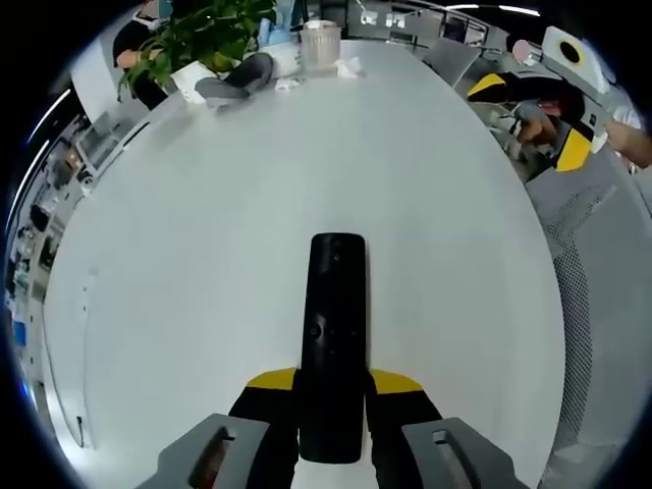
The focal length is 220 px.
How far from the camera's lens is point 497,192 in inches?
7.17

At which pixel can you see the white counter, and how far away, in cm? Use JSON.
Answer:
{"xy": [205, 265], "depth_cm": 15.5}

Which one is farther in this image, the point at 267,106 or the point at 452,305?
the point at 267,106

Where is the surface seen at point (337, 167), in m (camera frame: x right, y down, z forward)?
(0.000, -0.092, 0.193)

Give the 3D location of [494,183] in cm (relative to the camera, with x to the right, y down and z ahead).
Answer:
(18.0, -9.2, 18.7)

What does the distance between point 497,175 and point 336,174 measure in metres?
0.20

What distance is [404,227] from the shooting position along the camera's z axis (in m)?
0.16

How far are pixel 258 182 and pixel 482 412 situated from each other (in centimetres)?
27.4

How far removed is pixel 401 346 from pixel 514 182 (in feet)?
0.82

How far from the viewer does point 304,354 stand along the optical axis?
11.0 centimetres

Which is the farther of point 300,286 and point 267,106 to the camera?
point 267,106

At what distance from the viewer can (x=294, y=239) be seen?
16.1cm

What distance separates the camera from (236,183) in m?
0.19

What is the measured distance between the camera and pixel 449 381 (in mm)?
115

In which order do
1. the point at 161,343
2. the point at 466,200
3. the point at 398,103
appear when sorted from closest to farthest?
the point at 161,343 → the point at 466,200 → the point at 398,103

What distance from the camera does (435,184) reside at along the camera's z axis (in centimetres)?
18.3

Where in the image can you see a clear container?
(320, 43)

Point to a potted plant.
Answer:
[199,36]

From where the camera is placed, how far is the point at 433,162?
197mm

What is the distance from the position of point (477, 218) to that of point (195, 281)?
25.4cm
